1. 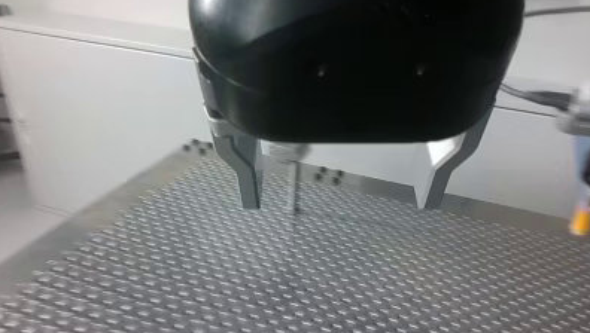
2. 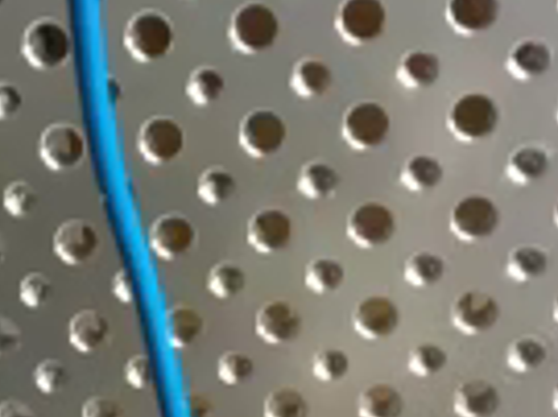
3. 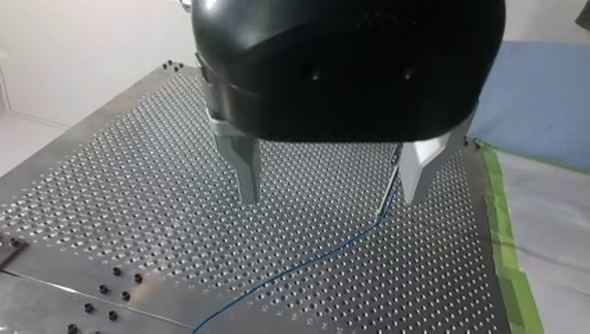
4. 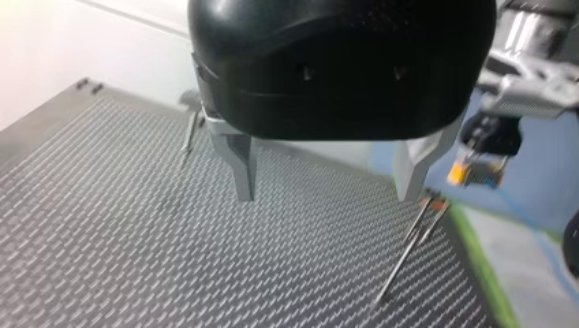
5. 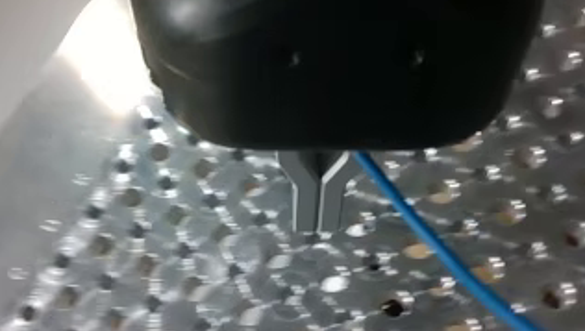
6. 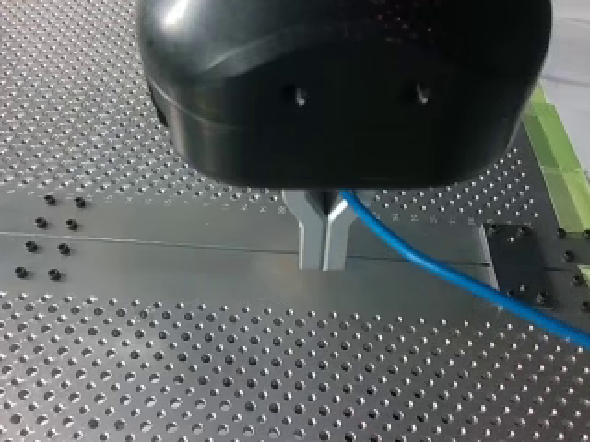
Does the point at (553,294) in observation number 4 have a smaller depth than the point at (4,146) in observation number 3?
Yes
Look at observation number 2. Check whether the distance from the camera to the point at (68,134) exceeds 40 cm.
No
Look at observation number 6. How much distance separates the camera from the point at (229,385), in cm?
46.3 cm
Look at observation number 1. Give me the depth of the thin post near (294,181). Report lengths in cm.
61.1 cm
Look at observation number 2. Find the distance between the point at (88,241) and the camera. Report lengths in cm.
25.9 cm
